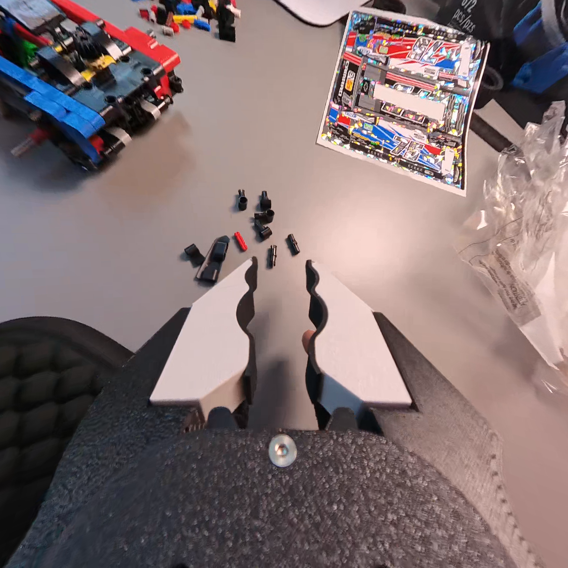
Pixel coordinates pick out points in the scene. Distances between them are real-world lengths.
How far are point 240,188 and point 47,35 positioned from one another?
139 millimetres

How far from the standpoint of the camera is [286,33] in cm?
26.3

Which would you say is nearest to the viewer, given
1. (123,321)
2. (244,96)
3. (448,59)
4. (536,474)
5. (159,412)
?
(159,412)

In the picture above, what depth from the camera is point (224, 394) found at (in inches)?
2.60

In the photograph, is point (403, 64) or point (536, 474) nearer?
point (536, 474)

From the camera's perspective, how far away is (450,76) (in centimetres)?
27.0

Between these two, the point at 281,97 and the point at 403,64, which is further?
the point at 403,64

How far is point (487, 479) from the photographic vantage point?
49 millimetres

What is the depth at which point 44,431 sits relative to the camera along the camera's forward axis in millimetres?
116

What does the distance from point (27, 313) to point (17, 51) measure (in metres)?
0.165

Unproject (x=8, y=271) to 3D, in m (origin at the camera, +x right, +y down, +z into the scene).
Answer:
(-0.172, -0.008, 0.149)

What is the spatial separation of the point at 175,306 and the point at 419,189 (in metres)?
0.244

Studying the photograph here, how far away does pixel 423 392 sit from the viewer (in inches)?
2.56

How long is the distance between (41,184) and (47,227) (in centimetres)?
3.5

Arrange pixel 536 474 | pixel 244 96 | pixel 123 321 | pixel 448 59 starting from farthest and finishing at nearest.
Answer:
pixel 448 59
pixel 244 96
pixel 536 474
pixel 123 321

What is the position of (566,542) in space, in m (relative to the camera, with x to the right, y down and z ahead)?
(0.194, 0.178, 0.164)

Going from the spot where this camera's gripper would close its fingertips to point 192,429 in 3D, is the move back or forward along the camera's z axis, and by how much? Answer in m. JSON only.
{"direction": "back", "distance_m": 0.093}

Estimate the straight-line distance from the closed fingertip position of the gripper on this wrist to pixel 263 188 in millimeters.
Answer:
84

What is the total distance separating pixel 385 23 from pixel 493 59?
137 mm

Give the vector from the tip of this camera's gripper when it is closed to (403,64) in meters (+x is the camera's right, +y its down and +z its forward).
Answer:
(0.137, -0.236, 0.119)

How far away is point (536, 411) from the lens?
0.617 ft

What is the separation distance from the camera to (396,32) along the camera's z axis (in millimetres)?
273

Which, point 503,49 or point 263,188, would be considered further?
point 503,49

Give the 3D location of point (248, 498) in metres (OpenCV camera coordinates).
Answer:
(-0.006, 0.039, 0.043)

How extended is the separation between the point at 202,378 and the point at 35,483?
119 mm

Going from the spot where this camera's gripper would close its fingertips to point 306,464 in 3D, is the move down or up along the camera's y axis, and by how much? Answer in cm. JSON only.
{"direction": "down", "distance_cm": 5.0}

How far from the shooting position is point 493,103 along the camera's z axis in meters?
0.299
